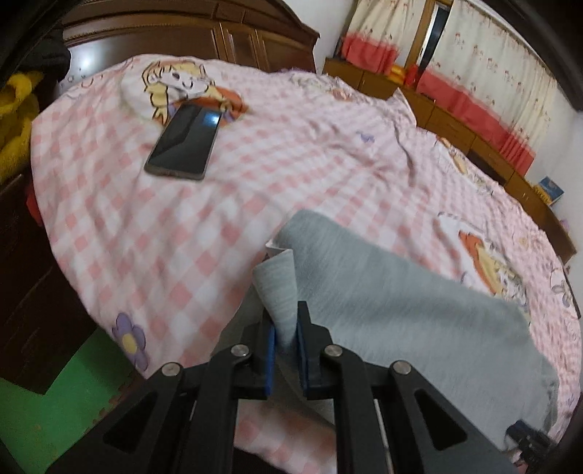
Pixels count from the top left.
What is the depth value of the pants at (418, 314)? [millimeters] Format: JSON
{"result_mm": 169}
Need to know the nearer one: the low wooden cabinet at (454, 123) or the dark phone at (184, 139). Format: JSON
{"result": "dark phone"}
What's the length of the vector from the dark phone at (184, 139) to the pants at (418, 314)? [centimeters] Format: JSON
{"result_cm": 34}
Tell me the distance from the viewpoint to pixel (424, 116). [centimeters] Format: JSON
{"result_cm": 156}
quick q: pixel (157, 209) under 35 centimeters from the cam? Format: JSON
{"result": true}
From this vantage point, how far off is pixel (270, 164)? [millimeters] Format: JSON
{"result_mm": 273}
